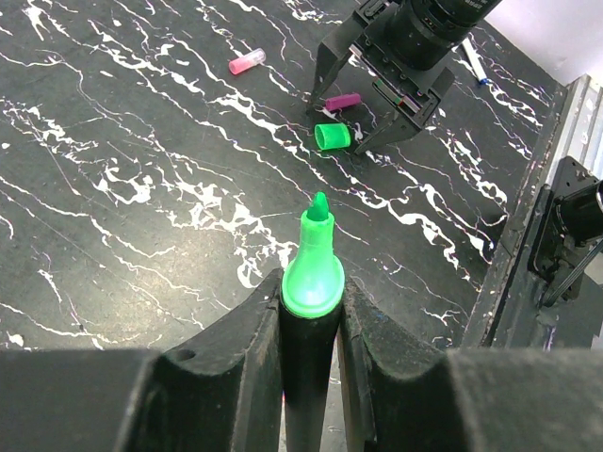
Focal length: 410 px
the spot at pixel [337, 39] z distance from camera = 35.1 cm
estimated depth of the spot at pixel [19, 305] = 28.2 cm
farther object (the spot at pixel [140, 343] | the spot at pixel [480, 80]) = the spot at pixel [480, 80]
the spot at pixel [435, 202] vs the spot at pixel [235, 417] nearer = the spot at pixel [235, 417]
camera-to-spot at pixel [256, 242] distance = 35.4 cm
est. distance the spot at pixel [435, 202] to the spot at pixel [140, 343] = 31.7 cm
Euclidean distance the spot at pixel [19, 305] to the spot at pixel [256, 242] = 17.5 cm
